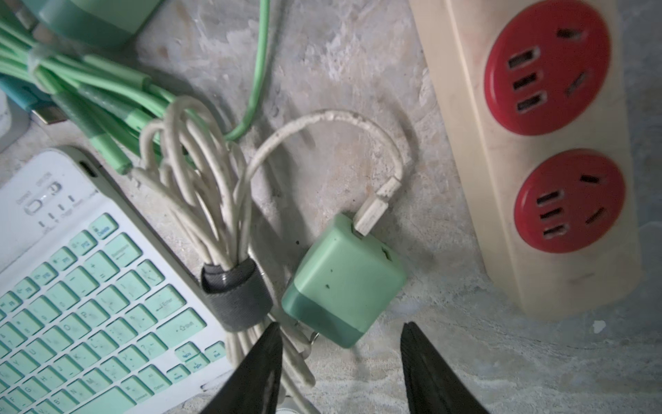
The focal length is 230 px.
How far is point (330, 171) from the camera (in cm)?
11.6
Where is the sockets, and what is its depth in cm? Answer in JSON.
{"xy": [548, 68], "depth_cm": 7.5}
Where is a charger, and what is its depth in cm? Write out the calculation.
Location: (343, 279)
Edges: (311, 328), (377, 239)
Size in the image = √((377 − 311)² + (328 − 239)²) = 111 px
True size ≈ 5.0 cm
Distance from the camera = focal length × true size ÷ size in the image = 230 × 5.0 ÷ 111 = 10.4 cm
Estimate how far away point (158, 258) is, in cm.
12.5
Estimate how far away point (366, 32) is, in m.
0.10
